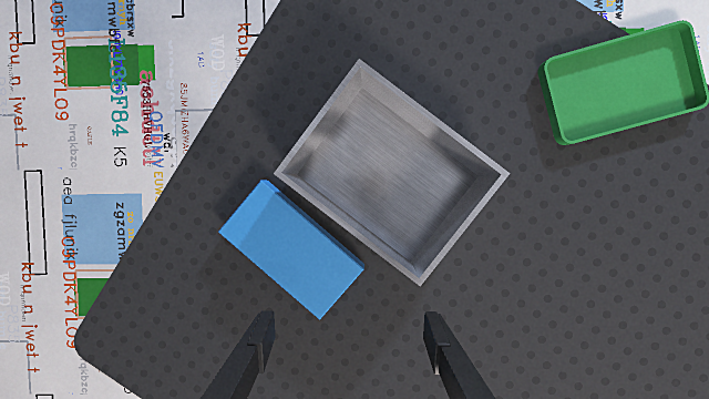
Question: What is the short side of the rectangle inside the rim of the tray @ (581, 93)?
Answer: about 57mm

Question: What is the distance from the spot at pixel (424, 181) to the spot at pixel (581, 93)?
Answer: about 125mm

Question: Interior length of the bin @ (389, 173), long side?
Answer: about 105mm

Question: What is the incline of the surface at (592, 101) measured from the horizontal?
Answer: about 0°

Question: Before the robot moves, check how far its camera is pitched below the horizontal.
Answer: about 86°

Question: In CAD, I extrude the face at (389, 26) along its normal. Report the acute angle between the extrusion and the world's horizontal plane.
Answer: about 90°

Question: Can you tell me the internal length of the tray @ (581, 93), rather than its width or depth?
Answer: about 96mm

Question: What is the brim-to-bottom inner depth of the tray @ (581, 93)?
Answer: about 8mm

